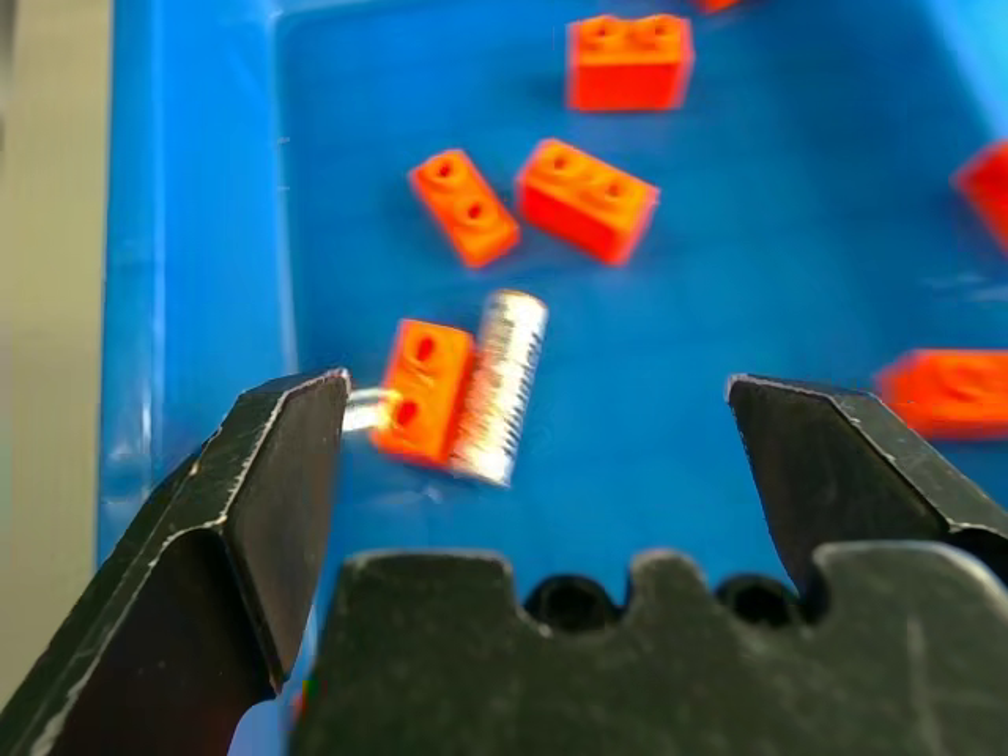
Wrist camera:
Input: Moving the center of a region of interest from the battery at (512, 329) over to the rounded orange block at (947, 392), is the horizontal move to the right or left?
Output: Right
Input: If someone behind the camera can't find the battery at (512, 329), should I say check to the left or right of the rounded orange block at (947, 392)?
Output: Left
